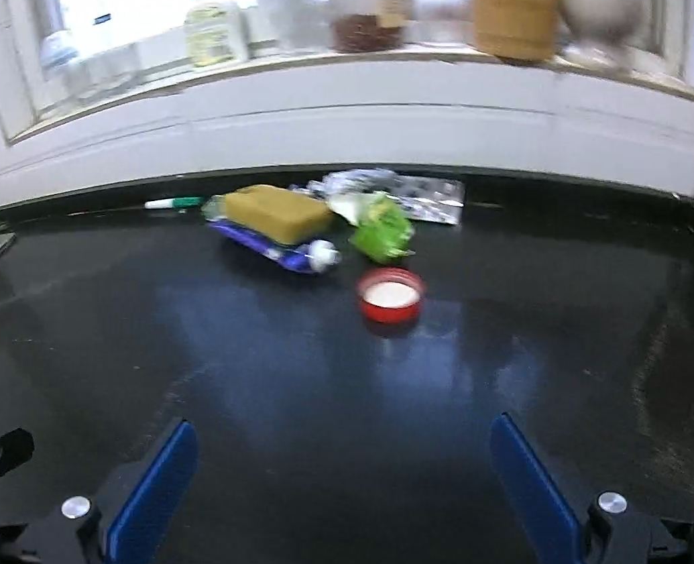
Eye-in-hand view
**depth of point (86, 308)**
0.387 m

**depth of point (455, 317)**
0.321 m

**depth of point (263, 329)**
0.333 m

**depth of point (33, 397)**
0.294 m

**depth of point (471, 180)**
0.444 m

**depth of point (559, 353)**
0.279 m

